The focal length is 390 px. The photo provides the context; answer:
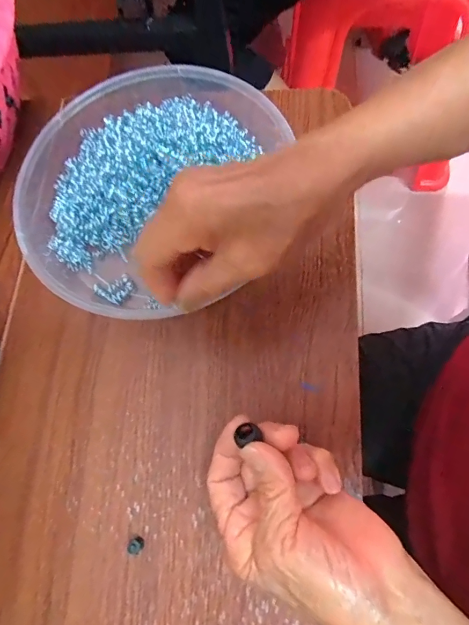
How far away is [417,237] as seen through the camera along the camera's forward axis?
98.2 cm

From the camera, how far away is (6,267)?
359mm

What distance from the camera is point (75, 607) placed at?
263mm

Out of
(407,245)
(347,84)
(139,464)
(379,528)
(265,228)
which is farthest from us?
(347,84)

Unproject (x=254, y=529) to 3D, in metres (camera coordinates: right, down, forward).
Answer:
(0.011, 0.119, 0.214)

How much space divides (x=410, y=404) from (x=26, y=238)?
0.409 metres

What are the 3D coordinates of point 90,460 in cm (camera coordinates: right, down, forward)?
(-10.9, 11.2, 29.6)

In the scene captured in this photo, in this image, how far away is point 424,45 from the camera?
2.422 ft

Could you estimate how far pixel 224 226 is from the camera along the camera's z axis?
18.5 cm

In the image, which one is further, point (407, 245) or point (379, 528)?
point (407, 245)

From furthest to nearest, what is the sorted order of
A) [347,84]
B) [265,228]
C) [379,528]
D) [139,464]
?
1. [347,84]
2. [139,464]
3. [379,528]
4. [265,228]

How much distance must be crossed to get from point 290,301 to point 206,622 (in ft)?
0.729

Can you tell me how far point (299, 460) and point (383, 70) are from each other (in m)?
1.203

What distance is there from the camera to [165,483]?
0.282 meters

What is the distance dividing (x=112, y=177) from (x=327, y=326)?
0.210 metres

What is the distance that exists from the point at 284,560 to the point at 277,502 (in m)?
0.026

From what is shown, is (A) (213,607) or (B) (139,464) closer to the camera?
(A) (213,607)

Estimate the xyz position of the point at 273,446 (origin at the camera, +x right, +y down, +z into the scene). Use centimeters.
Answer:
(2.2, 7.5, 21.8)

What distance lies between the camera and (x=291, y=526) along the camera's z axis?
0.653 ft

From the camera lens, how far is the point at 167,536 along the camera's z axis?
0.270 meters

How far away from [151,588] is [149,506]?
1.94 inches

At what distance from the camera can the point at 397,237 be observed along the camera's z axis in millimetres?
990

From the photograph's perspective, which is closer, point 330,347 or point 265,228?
point 265,228
